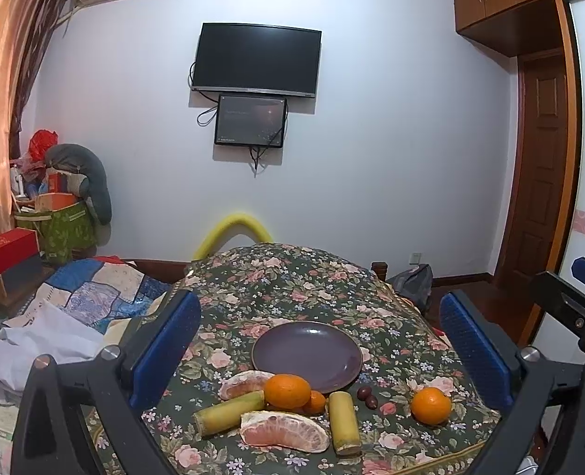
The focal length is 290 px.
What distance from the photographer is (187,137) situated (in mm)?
1543

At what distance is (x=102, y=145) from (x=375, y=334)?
72.07 inches

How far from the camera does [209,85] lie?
1.40 m

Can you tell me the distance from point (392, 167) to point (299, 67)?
87.3 centimetres

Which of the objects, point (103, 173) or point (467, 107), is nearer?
point (103, 173)

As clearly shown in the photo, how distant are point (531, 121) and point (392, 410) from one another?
2351mm

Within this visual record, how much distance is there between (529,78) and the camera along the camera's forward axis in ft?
4.68

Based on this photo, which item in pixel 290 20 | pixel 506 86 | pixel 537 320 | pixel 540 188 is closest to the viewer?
pixel 537 320

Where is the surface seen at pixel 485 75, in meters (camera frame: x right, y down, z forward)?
(1.501, -1.253, 1.607)

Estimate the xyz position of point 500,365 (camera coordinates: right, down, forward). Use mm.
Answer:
(61, 41, 64)

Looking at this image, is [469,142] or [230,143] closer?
[230,143]

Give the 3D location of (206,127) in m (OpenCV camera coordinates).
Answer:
(-0.516, -0.627, 1.542)

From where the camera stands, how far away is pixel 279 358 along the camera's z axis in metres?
0.49

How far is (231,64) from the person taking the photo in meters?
1.37

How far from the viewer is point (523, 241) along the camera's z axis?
5.628ft

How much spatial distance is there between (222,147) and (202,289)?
104.9 cm

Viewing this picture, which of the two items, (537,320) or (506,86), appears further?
(506,86)

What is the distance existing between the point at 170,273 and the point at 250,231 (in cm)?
70.3

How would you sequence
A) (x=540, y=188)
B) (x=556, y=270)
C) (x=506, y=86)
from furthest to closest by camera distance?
(x=506, y=86)
(x=540, y=188)
(x=556, y=270)

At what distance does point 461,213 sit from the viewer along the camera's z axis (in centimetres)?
193.1

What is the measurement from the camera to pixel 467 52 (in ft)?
5.04

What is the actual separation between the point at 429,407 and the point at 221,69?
5.538 ft

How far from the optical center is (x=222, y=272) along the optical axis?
87.8 centimetres
